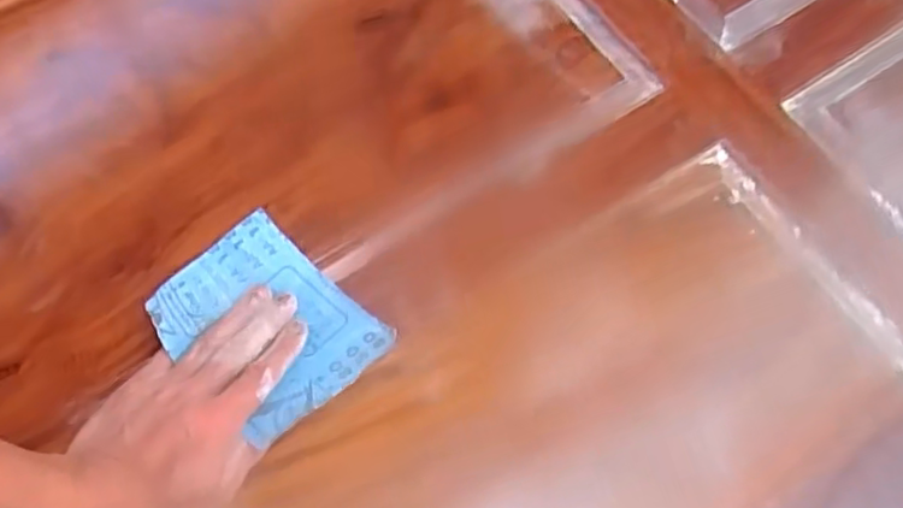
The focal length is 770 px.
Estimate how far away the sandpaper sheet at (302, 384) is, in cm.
48.9
